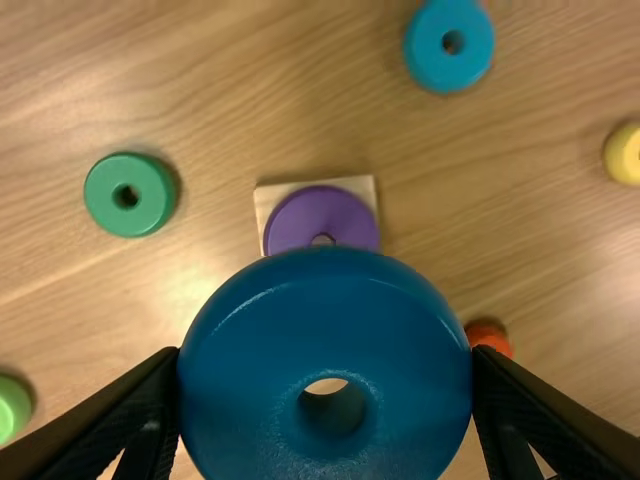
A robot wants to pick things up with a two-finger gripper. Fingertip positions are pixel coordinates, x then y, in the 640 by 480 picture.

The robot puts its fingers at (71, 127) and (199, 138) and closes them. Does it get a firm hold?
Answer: No

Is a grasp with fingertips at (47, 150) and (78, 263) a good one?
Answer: No

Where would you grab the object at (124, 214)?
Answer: [[120, 137], [150, 249]]

